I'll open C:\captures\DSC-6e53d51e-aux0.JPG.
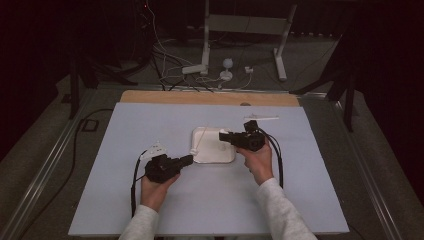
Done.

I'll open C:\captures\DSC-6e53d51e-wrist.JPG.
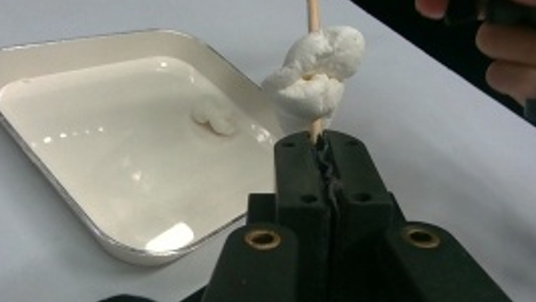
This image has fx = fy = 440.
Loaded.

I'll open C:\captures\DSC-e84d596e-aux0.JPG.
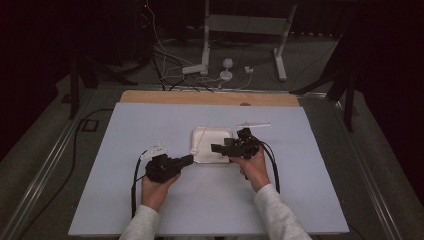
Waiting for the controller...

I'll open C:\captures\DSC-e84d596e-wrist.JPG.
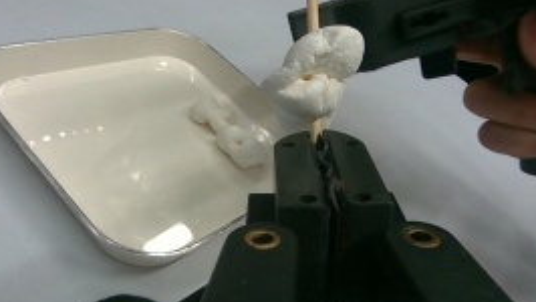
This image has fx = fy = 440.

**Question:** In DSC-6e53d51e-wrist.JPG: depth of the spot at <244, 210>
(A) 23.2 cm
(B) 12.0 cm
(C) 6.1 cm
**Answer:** (A) 23.2 cm

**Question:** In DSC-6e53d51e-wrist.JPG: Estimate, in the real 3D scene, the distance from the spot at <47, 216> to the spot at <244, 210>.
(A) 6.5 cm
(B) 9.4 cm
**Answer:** (B) 9.4 cm

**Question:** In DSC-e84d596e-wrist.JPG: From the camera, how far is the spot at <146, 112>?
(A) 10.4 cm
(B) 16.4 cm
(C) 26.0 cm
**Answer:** (C) 26.0 cm

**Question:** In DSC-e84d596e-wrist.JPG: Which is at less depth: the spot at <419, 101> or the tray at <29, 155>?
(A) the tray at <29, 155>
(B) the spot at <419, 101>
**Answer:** (A) the tray at <29, 155>

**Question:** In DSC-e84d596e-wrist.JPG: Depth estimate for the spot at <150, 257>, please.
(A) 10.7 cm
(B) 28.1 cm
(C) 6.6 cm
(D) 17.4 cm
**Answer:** (D) 17.4 cm

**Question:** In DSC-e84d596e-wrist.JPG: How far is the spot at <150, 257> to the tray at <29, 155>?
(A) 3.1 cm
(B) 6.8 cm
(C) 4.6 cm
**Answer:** (B) 6.8 cm

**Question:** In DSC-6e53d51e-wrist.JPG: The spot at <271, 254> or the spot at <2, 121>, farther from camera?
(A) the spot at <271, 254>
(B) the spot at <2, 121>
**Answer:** (B) the spot at <2, 121>

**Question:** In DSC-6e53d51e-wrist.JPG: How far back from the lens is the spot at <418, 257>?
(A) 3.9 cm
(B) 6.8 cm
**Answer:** (B) 6.8 cm

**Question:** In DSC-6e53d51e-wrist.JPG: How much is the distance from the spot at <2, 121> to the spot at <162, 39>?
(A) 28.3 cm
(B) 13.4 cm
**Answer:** (B) 13.4 cm

